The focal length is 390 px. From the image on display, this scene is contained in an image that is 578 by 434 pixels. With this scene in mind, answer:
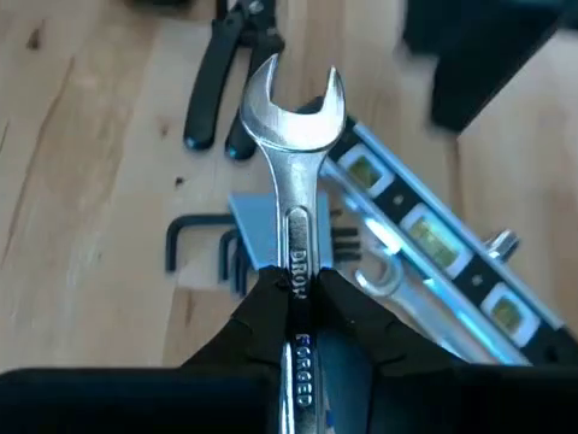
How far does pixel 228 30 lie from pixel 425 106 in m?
0.146

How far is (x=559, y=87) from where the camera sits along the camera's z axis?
1.037 feet

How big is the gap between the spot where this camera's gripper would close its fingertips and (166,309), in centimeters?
11.8

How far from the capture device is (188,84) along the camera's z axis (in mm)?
248

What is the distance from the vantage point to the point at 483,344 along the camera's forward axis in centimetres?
22.5

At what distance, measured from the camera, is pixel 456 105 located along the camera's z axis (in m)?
0.136

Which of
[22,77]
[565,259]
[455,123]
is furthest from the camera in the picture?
[565,259]

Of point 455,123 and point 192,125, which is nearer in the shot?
point 455,123

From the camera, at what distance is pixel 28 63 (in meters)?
0.231

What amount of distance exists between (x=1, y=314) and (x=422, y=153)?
10.31 inches

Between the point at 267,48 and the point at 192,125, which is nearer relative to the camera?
the point at 192,125

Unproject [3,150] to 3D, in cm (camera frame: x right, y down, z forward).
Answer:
(-16.1, -3.8, 21.0)

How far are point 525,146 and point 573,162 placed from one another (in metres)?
0.039

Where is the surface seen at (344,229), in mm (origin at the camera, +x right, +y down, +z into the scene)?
(32, 7, 227)

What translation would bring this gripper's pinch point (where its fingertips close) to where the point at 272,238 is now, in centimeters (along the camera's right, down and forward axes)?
(-1.4, -0.9, 10.0)

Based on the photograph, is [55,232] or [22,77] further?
[22,77]

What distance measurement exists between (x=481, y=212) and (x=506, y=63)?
14.7cm

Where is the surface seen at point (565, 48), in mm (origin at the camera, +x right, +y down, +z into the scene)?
(229, -140, 333)

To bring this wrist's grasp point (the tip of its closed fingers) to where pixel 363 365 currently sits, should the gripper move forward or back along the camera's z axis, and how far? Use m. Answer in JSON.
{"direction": "back", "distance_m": 0.047}

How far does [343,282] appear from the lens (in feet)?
0.313

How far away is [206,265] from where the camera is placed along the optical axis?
0.213m

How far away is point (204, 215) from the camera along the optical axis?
0.220 metres

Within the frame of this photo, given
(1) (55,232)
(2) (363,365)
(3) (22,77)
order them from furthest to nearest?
(3) (22,77) → (1) (55,232) → (2) (363,365)

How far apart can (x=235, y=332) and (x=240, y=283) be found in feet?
0.469

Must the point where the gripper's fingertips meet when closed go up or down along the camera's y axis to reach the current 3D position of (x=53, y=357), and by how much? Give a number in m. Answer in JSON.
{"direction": "down", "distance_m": 0.048}

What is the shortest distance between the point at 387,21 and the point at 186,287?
0.249m

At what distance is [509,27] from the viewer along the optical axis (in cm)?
13.4
